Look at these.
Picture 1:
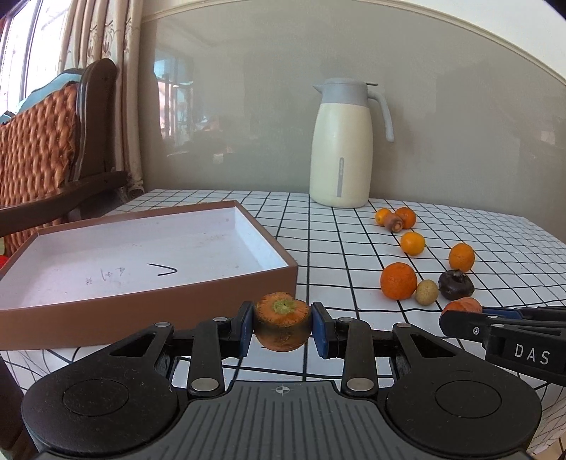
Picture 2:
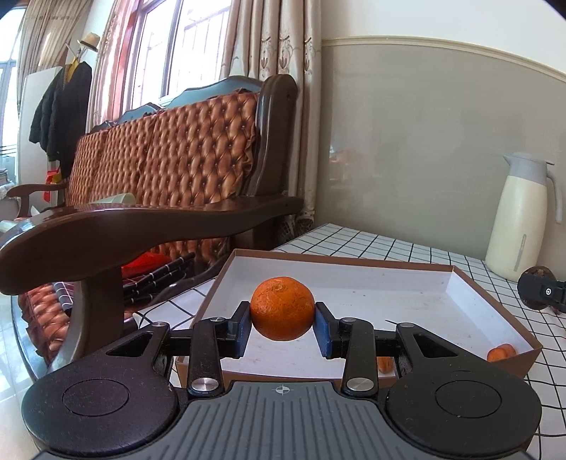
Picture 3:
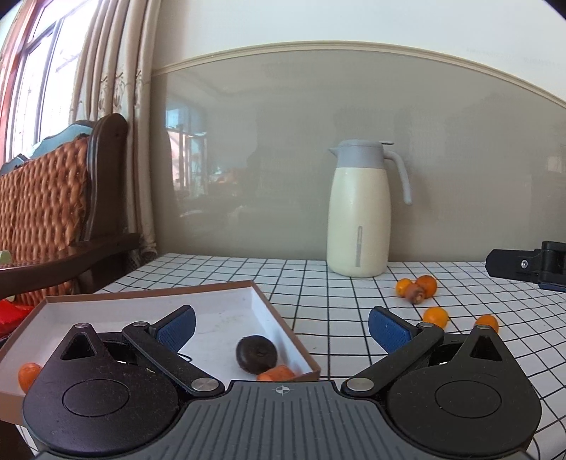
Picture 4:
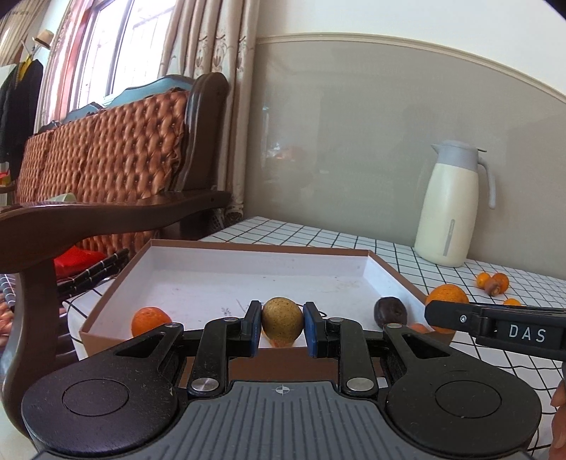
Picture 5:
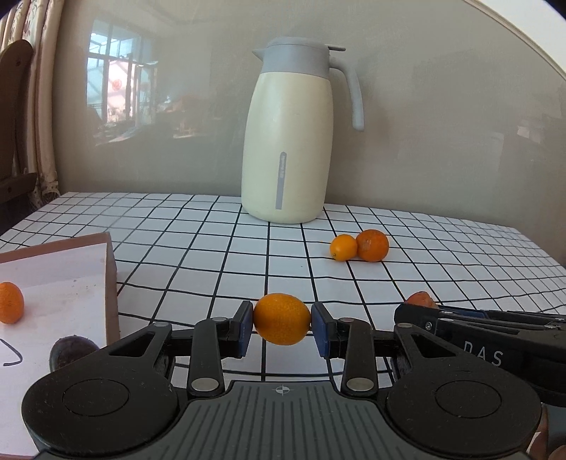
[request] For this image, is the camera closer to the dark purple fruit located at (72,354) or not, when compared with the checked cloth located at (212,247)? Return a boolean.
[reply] true
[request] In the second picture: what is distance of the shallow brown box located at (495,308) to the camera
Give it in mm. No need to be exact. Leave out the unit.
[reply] 238
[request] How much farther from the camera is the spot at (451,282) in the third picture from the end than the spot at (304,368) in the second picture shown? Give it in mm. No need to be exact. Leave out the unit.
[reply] 247
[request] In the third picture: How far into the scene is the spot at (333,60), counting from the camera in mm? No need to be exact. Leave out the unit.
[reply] 547
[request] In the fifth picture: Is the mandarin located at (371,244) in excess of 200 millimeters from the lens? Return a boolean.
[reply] true
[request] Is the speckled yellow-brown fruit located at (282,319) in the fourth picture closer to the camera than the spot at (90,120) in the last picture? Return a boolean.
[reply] true
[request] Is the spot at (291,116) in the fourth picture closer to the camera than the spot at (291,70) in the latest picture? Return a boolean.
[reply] false
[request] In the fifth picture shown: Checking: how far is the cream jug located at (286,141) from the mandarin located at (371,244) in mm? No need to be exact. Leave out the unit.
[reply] 171
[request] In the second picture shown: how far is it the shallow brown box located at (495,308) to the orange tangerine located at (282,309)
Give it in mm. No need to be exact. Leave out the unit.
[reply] 284
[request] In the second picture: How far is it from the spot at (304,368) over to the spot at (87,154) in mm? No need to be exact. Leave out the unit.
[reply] 1621
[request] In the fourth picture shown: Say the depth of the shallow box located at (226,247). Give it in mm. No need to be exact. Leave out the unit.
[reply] 364
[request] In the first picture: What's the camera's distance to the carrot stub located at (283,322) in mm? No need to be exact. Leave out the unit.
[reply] 130
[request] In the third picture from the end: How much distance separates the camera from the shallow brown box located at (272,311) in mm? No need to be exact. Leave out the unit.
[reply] 300
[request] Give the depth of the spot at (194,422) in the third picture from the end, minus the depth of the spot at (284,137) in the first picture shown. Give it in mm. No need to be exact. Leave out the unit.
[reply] -577
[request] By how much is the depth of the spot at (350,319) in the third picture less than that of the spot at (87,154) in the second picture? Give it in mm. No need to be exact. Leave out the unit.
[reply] 801
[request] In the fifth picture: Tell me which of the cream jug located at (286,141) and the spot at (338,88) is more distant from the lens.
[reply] spot at (338,88)
